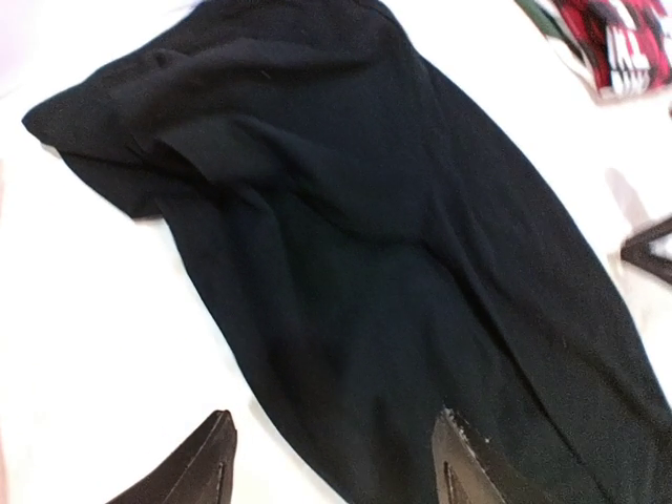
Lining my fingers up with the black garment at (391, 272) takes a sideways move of 1.2in right.
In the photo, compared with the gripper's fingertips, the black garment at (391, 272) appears higher.
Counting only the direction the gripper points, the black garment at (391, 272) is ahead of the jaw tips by 3.9in.
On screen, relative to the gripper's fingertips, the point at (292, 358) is higher.
